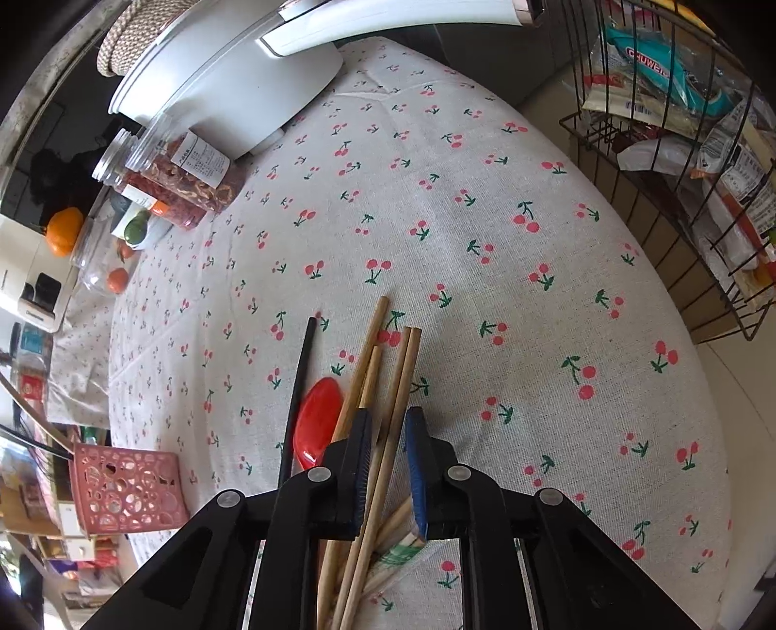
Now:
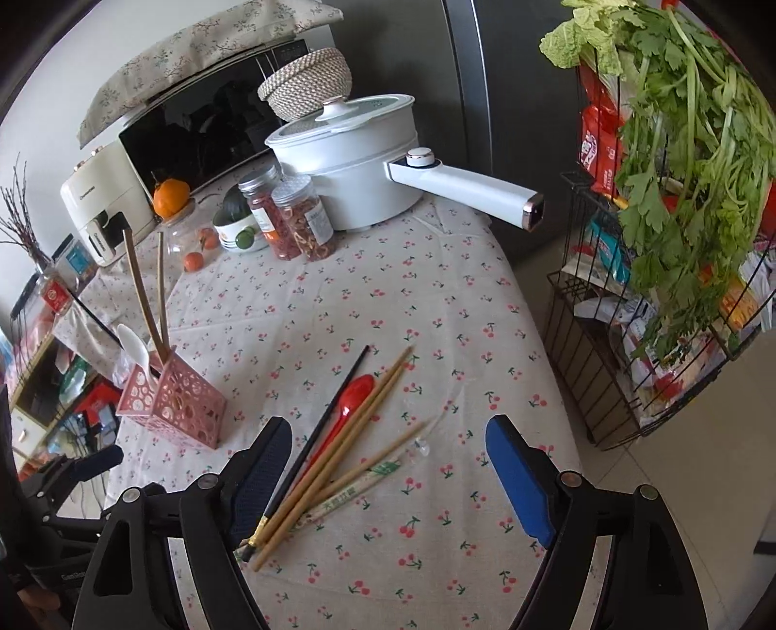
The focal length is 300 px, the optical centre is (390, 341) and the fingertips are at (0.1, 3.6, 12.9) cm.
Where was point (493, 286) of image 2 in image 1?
[498, 138]
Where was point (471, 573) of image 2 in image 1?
out of view
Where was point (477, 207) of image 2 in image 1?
[414, 22]
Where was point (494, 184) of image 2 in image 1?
out of view
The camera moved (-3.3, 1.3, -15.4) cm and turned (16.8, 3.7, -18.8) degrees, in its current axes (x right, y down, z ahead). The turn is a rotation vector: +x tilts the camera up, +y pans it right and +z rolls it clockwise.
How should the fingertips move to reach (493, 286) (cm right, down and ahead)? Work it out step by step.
Same point in image 1: (498, 138)
Lens distortion: too large to triangulate
Depth by eye: about 32.3 cm
Right of the camera: about 11.6 cm
Down from the camera: about -6.2 cm
From the fingertips = (right, down, depth) - fingertips = (11.6, -6.2, 32.3) - (0.1, 3.6, 12.9) = (11.5, -9.8, 19.4) cm
If I closed now, would that point be between the fingertips? no
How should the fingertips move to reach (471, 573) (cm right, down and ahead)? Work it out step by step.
Same point in image 1: out of view, so can't triangulate
Depth by eye: about 16.2 cm
Right of the camera: about 5.8 cm
Down from the camera: about 16.8 cm
From the fingertips = (right, down, depth) - fingertips = (5.8, 16.8, 16.2) - (0.1, 3.6, 12.9) = (5.7, 13.2, 3.3) cm
If I closed now, would that point be between the fingertips? no
